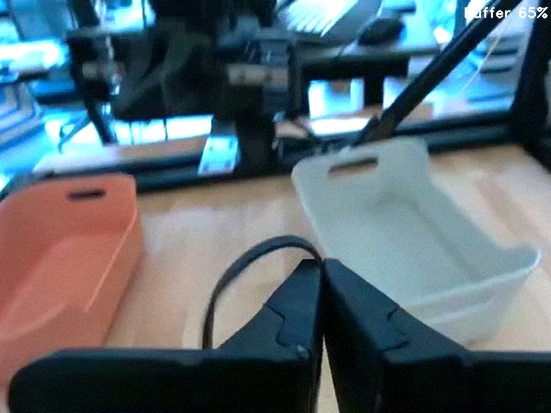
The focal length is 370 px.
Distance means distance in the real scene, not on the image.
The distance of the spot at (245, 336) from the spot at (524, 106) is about 53.0 cm.
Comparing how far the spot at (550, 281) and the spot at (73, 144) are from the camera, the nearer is the spot at (550, 281).
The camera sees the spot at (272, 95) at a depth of 27.7 cm.
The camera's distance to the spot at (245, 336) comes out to 6.1 cm.
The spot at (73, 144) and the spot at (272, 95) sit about 293.7 cm from each other.
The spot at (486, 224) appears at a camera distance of 37.5 cm.
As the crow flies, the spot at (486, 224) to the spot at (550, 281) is 8.3 cm.
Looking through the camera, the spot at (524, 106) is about 45.7 cm away.
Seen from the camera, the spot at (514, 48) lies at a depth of 231.5 cm.
